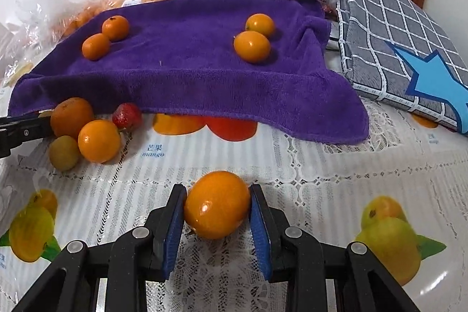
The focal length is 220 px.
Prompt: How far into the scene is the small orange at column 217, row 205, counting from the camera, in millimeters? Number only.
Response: 97

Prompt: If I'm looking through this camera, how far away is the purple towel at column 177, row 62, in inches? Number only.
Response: 8.7

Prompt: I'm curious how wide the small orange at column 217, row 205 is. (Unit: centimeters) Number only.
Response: 3.4

